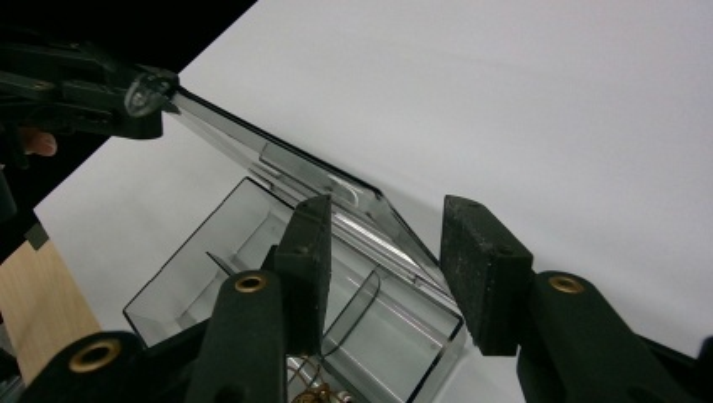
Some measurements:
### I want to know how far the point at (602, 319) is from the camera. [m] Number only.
0.060

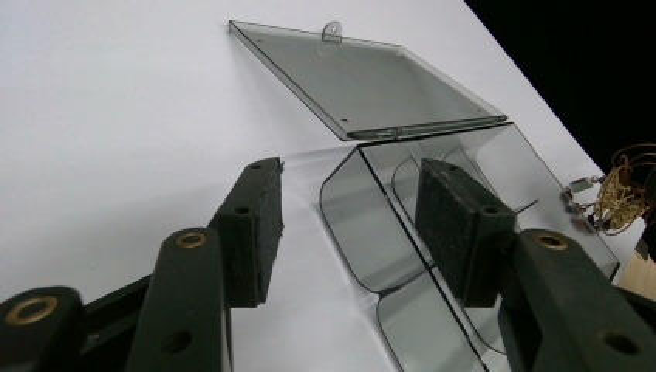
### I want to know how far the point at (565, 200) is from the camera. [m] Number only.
0.244

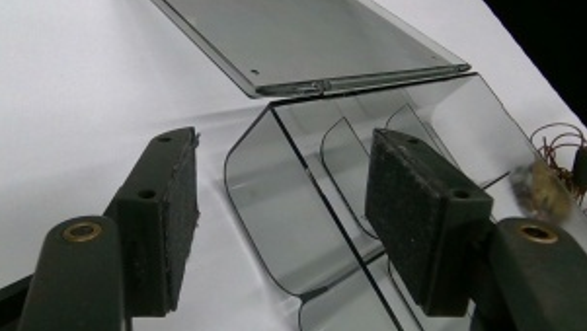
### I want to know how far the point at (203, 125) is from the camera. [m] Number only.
0.179

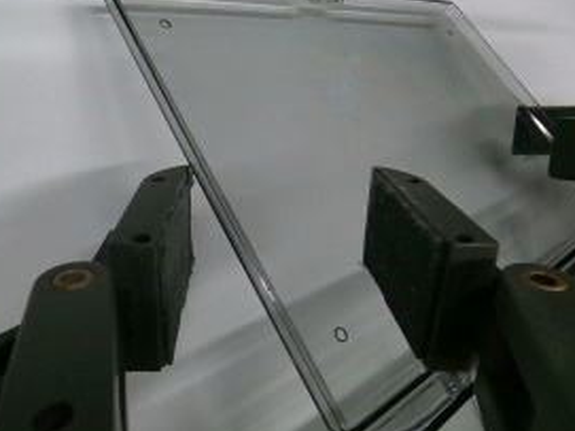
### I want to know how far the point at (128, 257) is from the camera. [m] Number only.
0.070

